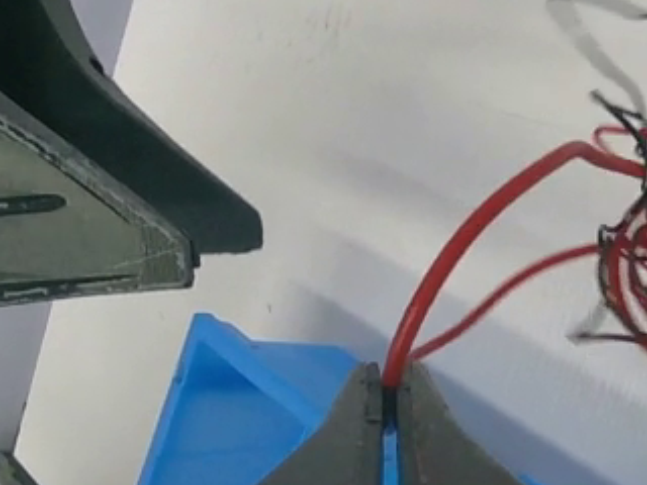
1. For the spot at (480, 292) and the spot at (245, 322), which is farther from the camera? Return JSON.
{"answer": "spot at (245, 322)"}
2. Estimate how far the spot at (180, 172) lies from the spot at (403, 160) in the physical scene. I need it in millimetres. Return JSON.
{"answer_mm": 263}
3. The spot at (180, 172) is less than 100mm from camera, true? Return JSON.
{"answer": false}
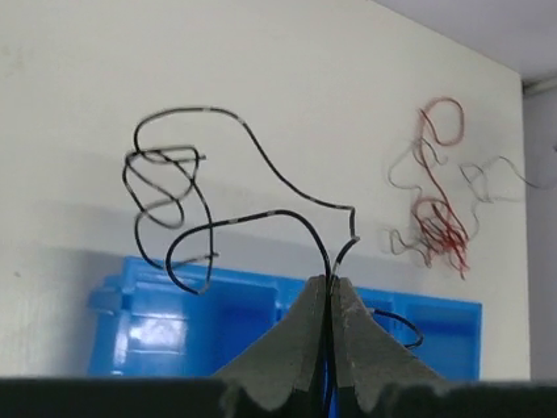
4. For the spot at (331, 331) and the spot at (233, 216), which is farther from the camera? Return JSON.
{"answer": "spot at (233, 216)"}
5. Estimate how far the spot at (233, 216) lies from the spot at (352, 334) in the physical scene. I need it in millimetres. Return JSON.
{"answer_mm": 506}
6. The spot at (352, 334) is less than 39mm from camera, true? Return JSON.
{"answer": false}
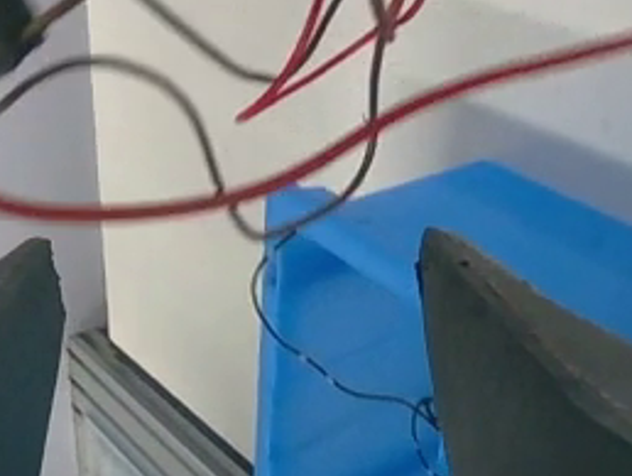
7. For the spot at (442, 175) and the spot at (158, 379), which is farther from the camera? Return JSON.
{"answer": "spot at (158, 379)"}
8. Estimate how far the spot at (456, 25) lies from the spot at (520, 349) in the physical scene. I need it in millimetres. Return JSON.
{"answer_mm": 331}
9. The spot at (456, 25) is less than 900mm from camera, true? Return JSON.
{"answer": true}
